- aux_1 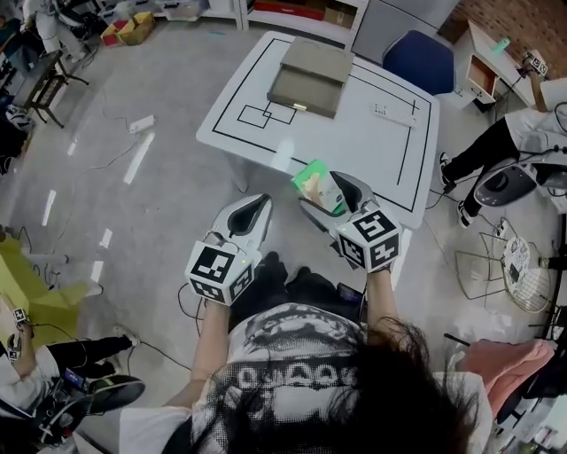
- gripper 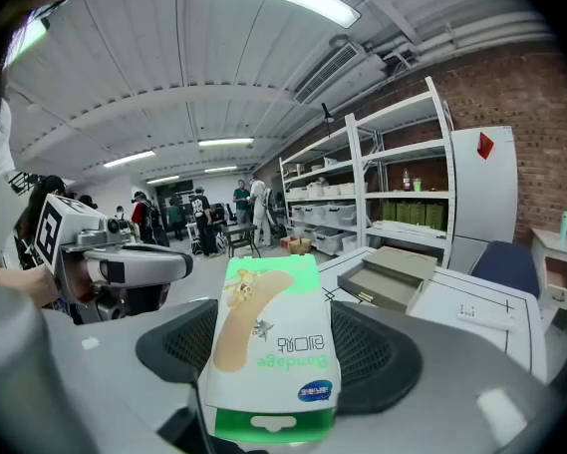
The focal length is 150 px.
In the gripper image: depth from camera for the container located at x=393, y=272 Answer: 46 cm
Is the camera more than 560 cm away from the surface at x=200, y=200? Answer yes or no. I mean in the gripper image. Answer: No
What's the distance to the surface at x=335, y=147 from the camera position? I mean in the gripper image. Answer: 244 cm
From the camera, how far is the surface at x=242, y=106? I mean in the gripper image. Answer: 230 cm
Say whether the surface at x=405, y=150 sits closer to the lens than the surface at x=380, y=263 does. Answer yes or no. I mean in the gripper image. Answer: No
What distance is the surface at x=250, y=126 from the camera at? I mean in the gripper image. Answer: 320 cm
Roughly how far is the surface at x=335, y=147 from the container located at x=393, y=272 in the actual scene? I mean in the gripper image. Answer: 258 cm
